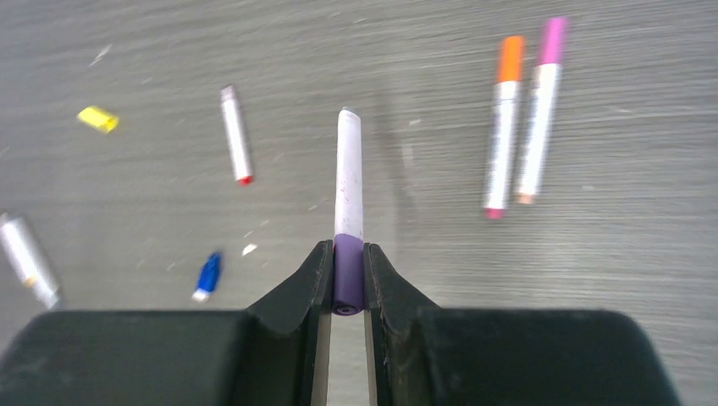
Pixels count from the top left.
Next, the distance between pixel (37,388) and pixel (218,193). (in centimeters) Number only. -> 30.0
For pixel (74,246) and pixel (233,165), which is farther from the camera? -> pixel (74,246)
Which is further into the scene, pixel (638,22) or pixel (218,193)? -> pixel (218,193)
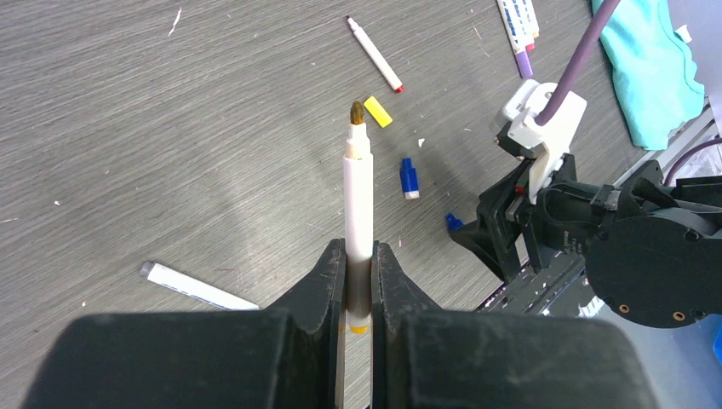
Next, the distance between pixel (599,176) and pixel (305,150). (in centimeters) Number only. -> 42.0
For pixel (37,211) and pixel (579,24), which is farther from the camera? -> pixel (579,24)
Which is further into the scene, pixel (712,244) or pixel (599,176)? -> pixel (599,176)
